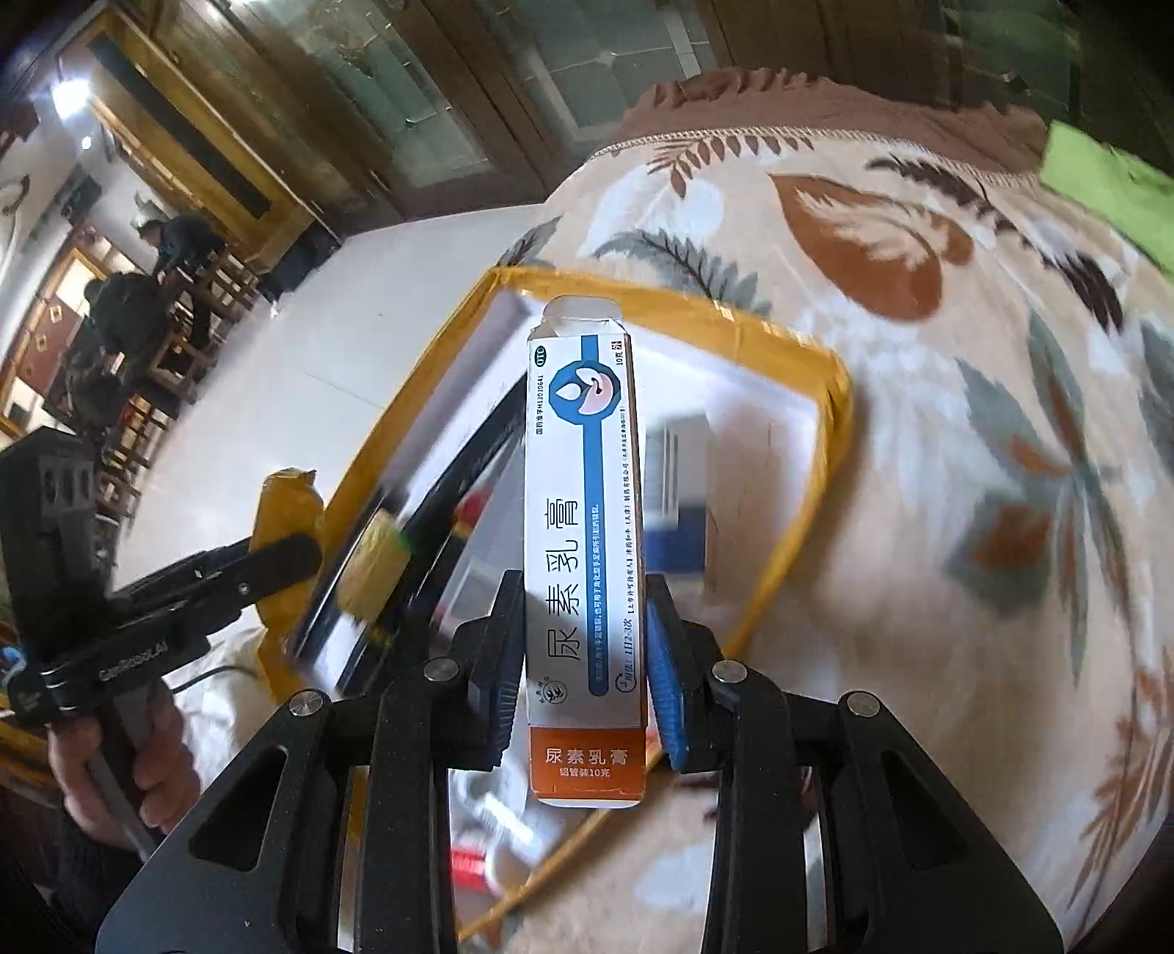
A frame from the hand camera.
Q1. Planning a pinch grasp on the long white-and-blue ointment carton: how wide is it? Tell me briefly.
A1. Just about 0.029 m.

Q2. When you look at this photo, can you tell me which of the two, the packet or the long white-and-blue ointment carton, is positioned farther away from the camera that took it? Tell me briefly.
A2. The packet sits farther back.

